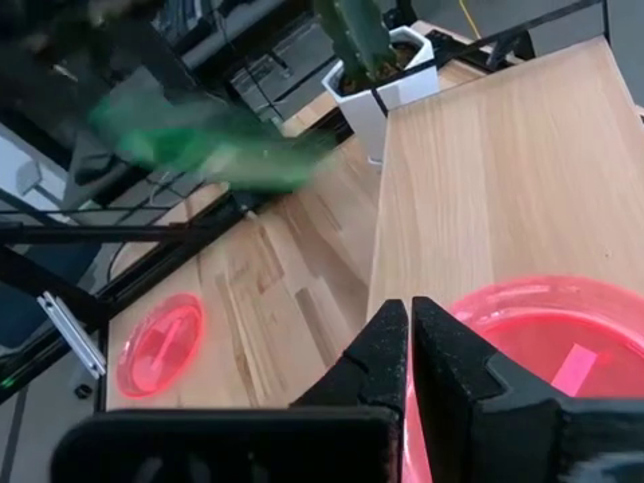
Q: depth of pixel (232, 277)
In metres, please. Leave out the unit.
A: 0.663
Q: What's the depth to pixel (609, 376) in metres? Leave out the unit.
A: 0.196
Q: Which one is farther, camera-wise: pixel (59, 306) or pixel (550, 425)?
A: pixel (59, 306)
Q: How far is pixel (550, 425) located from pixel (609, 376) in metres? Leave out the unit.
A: 0.204
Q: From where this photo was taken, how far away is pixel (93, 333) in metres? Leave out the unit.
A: 0.759
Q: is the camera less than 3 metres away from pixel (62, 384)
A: Yes
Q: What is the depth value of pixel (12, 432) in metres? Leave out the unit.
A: 2.282
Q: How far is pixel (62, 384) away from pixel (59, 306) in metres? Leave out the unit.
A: 1.946
